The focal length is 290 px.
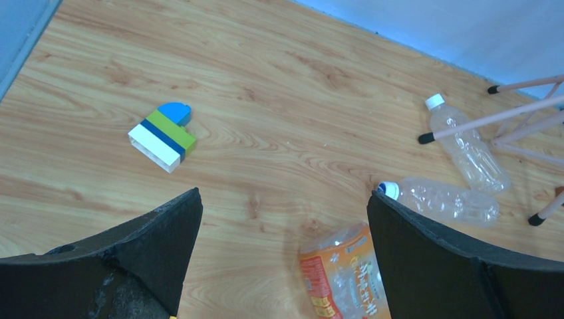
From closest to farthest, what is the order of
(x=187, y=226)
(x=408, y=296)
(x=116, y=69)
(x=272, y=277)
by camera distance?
1. (x=408, y=296)
2. (x=187, y=226)
3. (x=272, y=277)
4. (x=116, y=69)

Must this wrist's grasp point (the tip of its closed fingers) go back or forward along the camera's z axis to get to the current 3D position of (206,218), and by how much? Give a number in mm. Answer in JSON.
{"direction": "forward", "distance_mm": 221}

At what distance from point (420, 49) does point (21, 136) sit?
0.729 meters

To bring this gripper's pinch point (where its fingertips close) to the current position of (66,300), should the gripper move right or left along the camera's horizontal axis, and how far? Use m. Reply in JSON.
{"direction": "left", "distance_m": 0.044}

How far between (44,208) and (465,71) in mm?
835

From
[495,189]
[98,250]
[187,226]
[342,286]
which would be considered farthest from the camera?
[495,189]

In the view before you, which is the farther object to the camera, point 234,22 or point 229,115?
point 234,22

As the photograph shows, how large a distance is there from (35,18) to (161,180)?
0.282 m

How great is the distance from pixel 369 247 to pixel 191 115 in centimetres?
30.1

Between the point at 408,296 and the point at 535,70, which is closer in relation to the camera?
the point at 408,296

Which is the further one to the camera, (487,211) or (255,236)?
(487,211)

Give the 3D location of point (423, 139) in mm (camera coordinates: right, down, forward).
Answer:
(255, -42, 534)

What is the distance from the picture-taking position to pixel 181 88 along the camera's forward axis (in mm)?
422

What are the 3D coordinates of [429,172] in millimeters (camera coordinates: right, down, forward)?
(262, 19, 528)

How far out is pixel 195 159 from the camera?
39.2 cm

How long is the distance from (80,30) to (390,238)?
49.0 cm

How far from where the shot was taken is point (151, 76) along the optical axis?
0.413 metres

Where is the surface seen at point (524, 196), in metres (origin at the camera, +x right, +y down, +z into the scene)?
(0.497, 0.072, 0.595)

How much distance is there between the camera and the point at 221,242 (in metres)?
0.366

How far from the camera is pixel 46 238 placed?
308 millimetres

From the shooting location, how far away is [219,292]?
0.345 m

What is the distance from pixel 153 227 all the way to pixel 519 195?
0.727 m

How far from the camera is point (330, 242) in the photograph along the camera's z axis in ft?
1.125

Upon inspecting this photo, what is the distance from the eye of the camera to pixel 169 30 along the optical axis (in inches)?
17.66

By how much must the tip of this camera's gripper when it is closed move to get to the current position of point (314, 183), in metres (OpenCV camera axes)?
(0.044, 0.016, 0.291)

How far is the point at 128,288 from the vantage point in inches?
3.20

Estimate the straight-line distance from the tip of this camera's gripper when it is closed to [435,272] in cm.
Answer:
8.2
